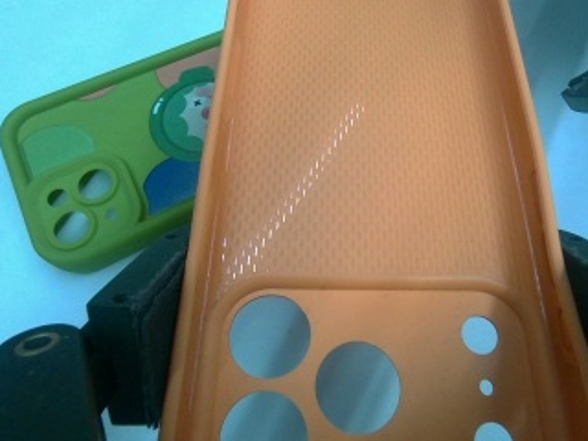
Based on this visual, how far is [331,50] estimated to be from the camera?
107 mm

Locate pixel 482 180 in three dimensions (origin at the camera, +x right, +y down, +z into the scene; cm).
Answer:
(4.4, -0.9, 9.0)

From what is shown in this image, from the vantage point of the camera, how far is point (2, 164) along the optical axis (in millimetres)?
174

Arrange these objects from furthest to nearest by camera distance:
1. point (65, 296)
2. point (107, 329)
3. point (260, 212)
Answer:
point (65, 296) > point (260, 212) > point (107, 329)

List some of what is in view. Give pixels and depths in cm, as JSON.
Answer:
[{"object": "green phone case", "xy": [113, 175], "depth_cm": 15.7}]

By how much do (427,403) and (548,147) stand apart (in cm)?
15.2

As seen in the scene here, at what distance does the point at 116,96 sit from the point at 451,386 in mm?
165

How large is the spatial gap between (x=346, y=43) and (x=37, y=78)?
0.15 metres

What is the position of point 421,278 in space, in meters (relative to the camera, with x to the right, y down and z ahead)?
(0.027, 0.012, 0.080)

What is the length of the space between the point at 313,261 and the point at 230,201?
0.078 feet

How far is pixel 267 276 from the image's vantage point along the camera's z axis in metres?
0.08

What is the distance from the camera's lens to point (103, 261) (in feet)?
0.51

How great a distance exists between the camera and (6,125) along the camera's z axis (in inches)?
6.53

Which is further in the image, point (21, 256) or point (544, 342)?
point (21, 256)

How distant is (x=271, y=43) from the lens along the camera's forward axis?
11.0cm

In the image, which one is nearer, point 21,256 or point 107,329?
point 107,329

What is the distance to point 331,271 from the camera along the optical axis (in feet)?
0.27

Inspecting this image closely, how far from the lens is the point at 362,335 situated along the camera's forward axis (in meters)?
0.08
